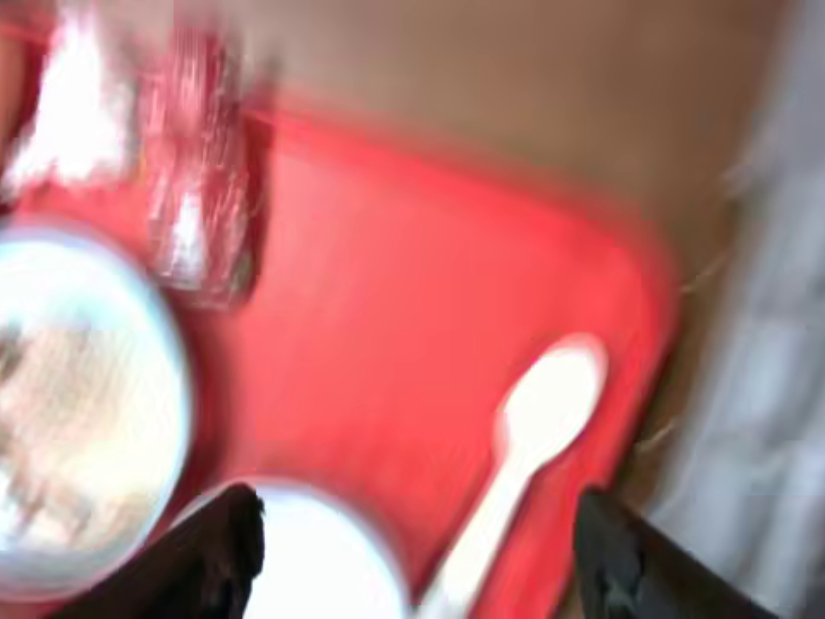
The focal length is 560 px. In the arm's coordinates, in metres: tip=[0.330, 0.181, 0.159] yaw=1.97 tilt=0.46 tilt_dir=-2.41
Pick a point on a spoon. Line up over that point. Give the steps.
Spoon: at (533, 429)
Going straight down, the gripper lands at: (476, 381)
Gap right in the image ~ 0.027 m
Gap up in the image ~ -0.020 m
Image right, in the arm's axes = (cos(yaw), sin(yaw)) = (cos(1.97), sin(1.97)) = (-0.389, 0.921)
Image up, in the arm's axes = (-sin(yaw), cos(yaw)) = (-0.921, -0.389)
Move = gap right * image right + gap up * image up = 0.027 * (-0.389, 0.921) + (-0.020) * (-0.921, -0.389) = (0.008, 0.033) m
Goal = tip + move = (0.330, 0.181) + (0.008, 0.033) = (0.338, 0.214) m
Distance to move = sqrt(0.008**2 + 0.033**2) = 0.034 m
Lined up already (within 0.02 m)? 0.034 >= 0.02, so no
